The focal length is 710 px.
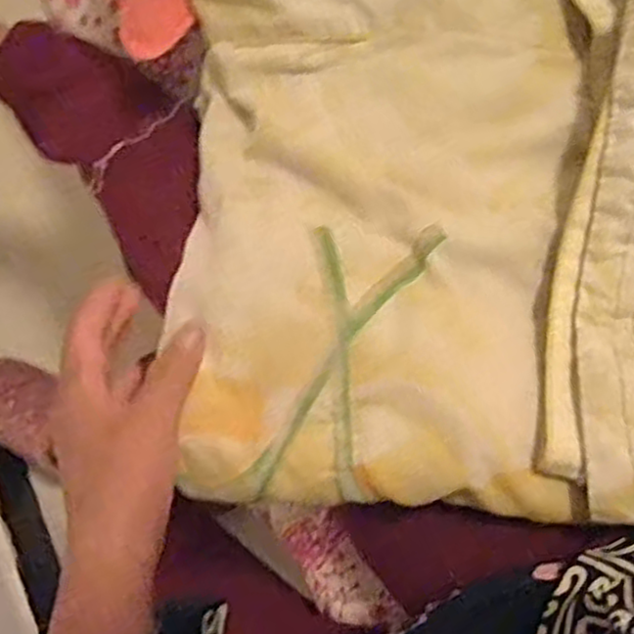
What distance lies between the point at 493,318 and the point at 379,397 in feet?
0.304

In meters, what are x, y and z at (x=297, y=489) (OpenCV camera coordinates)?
(-0.008, 0.097, 0.412)

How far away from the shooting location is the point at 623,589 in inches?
11.99

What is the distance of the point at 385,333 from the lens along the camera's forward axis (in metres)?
0.421

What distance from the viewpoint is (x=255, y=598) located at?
0.625m

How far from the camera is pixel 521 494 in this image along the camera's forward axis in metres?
0.390

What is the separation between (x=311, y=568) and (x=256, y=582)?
0.065 m

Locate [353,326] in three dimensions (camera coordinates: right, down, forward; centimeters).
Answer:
(2.4, 0.5, 42.3)

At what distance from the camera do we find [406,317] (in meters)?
0.429

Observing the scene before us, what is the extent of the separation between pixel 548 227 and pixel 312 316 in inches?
6.75

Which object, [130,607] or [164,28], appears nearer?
[130,607]

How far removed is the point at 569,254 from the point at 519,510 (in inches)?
6.47

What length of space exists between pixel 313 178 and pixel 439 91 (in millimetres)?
108

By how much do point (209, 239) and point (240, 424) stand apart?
120 mm

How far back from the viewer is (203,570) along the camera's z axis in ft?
2.050

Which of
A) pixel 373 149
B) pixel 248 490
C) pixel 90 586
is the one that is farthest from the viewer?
pixel 373 149

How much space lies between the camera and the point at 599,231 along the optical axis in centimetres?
43.4

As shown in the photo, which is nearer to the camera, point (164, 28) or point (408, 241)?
point (408, 241)

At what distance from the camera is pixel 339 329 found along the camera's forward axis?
42.4cm

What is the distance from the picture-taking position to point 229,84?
0.512 meters

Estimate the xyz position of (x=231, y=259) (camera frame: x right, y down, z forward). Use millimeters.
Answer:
(-49, -36, 451)

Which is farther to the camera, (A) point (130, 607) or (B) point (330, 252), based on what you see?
(B) point (330, 252)

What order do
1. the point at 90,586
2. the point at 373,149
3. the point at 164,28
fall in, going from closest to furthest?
1. the point at 90,586
2. the point at 373,149
3. the point at 164,28
